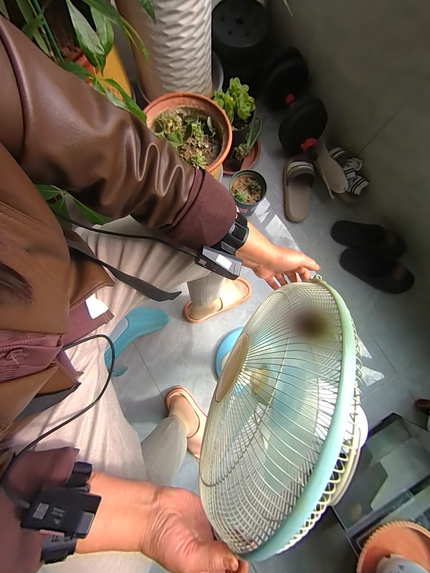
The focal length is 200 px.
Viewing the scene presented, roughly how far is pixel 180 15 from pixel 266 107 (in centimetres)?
48.0

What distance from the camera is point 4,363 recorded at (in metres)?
0.177

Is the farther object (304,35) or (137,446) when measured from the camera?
(304,35)

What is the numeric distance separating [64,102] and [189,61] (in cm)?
78.5

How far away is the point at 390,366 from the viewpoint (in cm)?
77.8

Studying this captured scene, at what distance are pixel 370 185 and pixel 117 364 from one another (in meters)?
1.202

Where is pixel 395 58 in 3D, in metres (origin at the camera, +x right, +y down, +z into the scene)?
(0.555, -0.703, 0.619)

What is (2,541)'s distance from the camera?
0.703ft

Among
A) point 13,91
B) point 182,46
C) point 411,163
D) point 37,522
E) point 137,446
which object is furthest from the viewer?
point 411,163

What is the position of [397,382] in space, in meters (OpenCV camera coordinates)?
(0.707, 0.371, 0.779)

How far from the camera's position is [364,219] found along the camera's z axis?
816mm

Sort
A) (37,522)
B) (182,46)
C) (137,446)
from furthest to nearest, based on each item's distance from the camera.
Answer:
(182,46) > (137,446) > (37,522)

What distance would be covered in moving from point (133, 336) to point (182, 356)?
253mm

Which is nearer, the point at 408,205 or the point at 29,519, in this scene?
the point at 29,519

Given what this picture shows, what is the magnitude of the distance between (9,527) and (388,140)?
48.44 inches

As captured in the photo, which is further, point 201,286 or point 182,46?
point 182,46

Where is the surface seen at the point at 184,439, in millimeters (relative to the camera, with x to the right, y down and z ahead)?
(-86, 428, 562)

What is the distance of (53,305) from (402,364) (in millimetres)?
1090

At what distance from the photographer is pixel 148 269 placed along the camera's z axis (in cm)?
37.1

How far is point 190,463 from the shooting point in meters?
0.714

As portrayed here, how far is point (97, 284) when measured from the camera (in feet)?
0.977

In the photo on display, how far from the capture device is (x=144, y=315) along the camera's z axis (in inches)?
24.18

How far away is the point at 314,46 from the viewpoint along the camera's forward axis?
75.1 centimetres
